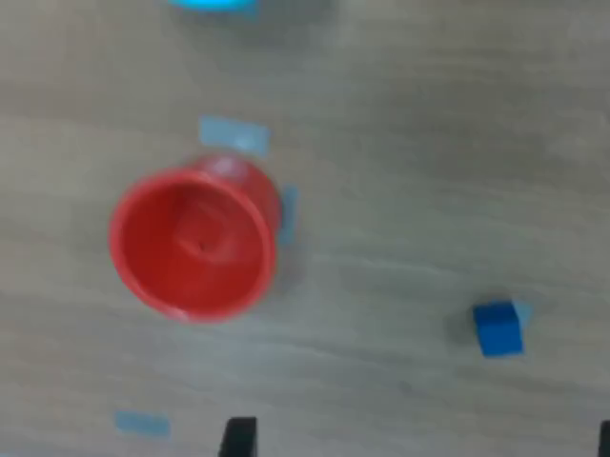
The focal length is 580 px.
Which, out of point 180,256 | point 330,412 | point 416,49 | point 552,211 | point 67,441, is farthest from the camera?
point 67,441

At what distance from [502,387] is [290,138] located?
233mm

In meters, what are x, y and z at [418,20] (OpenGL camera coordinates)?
(0.065, 0.119, -0.332)

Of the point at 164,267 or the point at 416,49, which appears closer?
the point at 416,49

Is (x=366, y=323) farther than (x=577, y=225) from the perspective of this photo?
Yes

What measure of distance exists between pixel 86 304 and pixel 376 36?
0.281m

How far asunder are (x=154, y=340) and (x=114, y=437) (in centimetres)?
10.6

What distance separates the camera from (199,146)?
377 millimetres

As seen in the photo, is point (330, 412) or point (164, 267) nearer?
point (164, 267)

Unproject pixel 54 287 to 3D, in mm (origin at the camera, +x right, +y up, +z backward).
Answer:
(-184, -42, -433)

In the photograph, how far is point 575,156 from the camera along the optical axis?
35.0 cm

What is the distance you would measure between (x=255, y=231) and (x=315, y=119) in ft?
0.276

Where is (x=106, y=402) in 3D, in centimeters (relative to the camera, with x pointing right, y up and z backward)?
(-15.8, -13.8, -47.0)

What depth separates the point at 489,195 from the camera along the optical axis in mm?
366

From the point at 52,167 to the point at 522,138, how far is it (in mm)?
303

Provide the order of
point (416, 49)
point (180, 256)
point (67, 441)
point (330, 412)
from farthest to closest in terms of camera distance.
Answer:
point (67, 441) > point (330, 412) > point (180, 256) > point (416, 49)

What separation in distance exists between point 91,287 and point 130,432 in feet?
0.440

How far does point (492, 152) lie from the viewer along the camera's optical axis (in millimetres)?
355

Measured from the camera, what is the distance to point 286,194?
383mm

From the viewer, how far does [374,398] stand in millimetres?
437

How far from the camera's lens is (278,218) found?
0.377 m

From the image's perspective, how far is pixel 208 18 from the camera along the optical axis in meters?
0.346

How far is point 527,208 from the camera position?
1.202 ft
